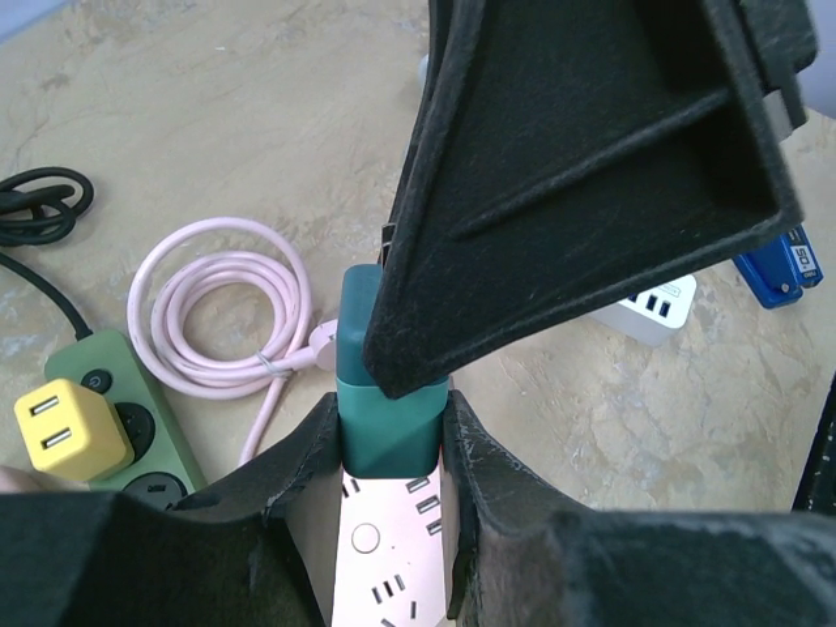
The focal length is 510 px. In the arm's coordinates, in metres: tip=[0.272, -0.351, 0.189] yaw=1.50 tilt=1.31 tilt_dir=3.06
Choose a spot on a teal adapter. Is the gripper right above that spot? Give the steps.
Teal adapter: pixel (372, 427)
Where the gripper would land: (396, 403)
Gap right in the image: about -0.006 m
Gap up in the image: about -0.015 m
Image right, in the arm's axes = (cos(yaw), sin(yaw)) = (cos(1.50), sin(1.50)) = (0.071, 0.997)
Image up, in the arm's axes = (-sin(yaw), cos(yaw)) = (-0.997, 0.071)
Move = gap right * image right + gap up * image up = -0.006 * (0.071, 0.997) + (-0.015) * (-0.997, 0.071) = (0.015, -0.007) m
Goal = tip + move = (0.272, -0.351) + (0.015, -0.007) = (0.287, -0.358) m
Distance to move = sqrt(0.015^2 + (-0.007)^2) = 0.017 m
Lined up (within 0.02 m)? 0.017 < 0.02, so yes
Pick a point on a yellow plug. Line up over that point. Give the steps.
Yellow plug: pixel (76, 440)
Where the gripper would land: (396, 403)
Gap right in the image: about -0.144 m
Gap up in the image: about 0.010 m (measured parallel to the ground, though from here the point appears below the landing spot)
Image right, in the arm's axes = (cos(yaw), sin(yaw)) = (cos(1.50), sin(1.50)) = (0.071, 0.997)
Image up, in the arm's axes = (-sin(yaw), cos(yaw)) = (-0.997, 0.071)
Move = gap right * image right + gap up * image up = -0.144 * (0.071, 0.997) + 0.010 * (-0.997, 0.071) = (-0.020, -0.143) m
Goal = tip + move = (0.272, -0.351) + (-0.020, -0.143) = (0.252, -0.494) m
Distance to move = sqrt((-0.020)^2 + (-0.143)^2) = 0.144 m
Lined up already (within 0.02 m)? 0.144 >= 0.02, so no
